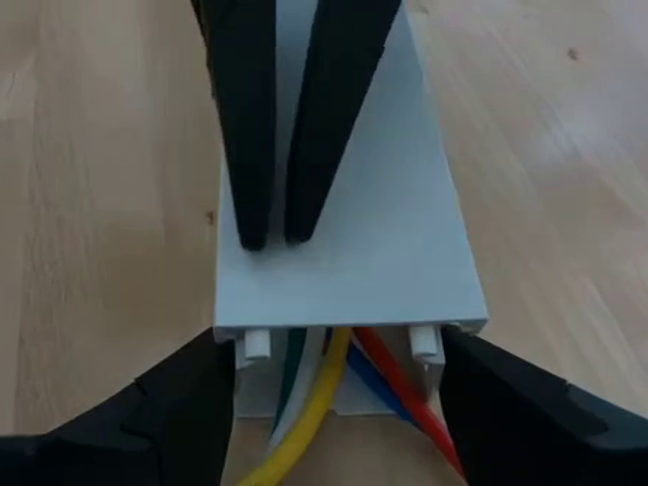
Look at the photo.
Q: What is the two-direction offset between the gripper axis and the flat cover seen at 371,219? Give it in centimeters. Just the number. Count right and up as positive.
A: 0.7, 2.9
